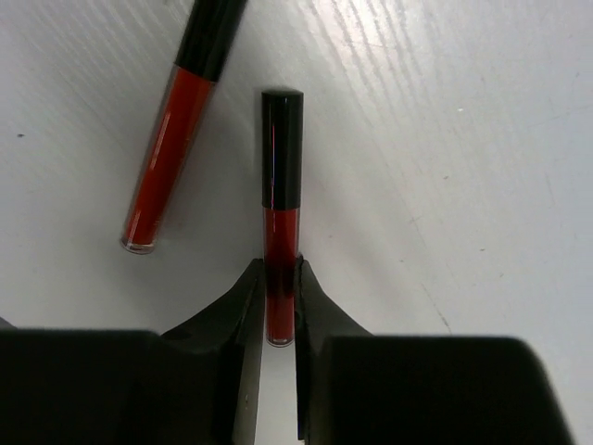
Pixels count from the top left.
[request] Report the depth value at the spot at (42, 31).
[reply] Approx. 10.4 centimetres
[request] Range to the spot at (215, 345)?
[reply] Approx. 6.5 centimetres
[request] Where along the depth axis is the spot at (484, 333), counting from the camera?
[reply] Approx. 17.9 centimetres
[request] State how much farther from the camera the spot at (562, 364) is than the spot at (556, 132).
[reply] Approx. 6.4 centimetres
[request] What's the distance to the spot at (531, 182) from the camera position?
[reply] Approx. 14.1 centimetres
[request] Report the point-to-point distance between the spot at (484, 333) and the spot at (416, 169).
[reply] Approx. 9.9 centimetres
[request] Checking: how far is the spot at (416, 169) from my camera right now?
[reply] Approx. 13.5 centimetres
